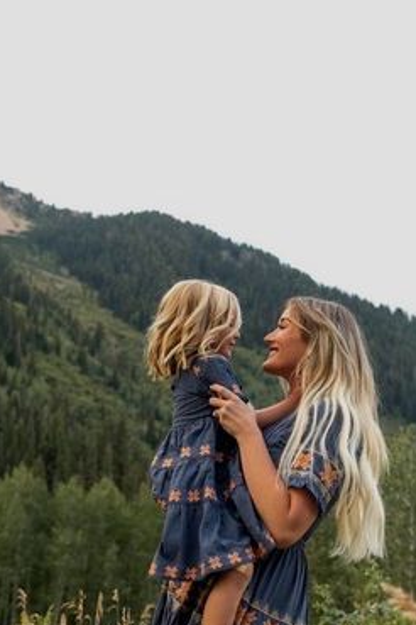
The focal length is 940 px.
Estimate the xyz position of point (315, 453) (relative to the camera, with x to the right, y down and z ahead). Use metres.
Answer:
(0.37, 0.49, 3.26)

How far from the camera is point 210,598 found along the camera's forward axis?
3.11m

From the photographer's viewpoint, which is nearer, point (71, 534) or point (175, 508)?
point (175, 508)

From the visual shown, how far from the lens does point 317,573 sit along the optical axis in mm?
47596

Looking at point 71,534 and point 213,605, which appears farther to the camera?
point 71,534

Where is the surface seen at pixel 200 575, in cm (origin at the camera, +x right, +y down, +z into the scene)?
(-2, 86, 307)

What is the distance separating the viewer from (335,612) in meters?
6.55

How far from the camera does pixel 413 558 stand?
51.6m

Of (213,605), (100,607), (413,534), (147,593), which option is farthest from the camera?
(147,593)

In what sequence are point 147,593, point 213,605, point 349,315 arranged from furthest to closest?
point 147,593
point 349,315
point 213,605

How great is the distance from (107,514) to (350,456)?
75.2 m

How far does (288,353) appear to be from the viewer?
3664 millimetres

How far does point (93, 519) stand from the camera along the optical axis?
7529cm

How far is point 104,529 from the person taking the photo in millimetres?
75300

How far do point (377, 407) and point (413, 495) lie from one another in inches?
2005

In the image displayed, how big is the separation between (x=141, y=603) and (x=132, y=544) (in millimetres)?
4940

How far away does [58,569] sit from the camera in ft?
241

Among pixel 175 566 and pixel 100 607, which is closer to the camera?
pixel 175 566

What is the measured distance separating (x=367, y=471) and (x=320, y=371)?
0.41m

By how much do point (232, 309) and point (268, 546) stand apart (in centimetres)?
88

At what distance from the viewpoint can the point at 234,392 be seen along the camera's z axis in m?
3.36

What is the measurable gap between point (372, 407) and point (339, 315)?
1.23ft

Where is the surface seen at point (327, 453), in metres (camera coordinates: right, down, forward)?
(0.42, 0.49, 3.28)
